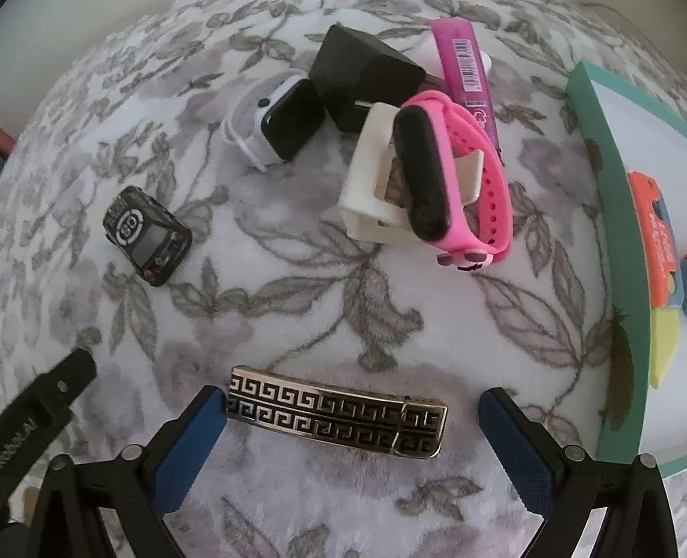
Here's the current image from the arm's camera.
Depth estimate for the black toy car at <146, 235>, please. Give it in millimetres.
Approx. 116 millimetres.
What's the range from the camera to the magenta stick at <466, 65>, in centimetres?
Approx. 10.1 centimetres.
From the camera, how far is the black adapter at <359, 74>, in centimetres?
Approx. 10.5 centimetres.
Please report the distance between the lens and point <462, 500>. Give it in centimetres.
Approx. 9.5 centimetres.
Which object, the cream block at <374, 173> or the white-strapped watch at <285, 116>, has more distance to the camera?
The white-strapped watch.
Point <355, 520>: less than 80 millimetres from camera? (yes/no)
No.
